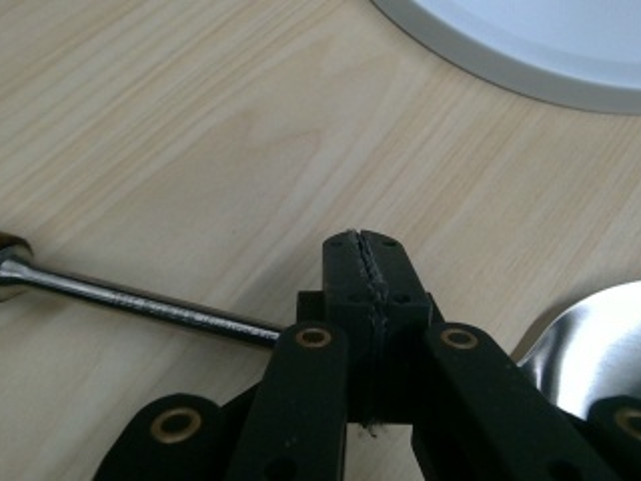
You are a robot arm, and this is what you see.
d(the surface at (13, 157), the surface at (511, 279)): 6 inches
range to the surface at (385, 443): 4 inches
farther one between the surface at (531, 447) and the surface at (13, 157): the surface at (13, 157)
the surface at (225, 67) camera range: 6 inches
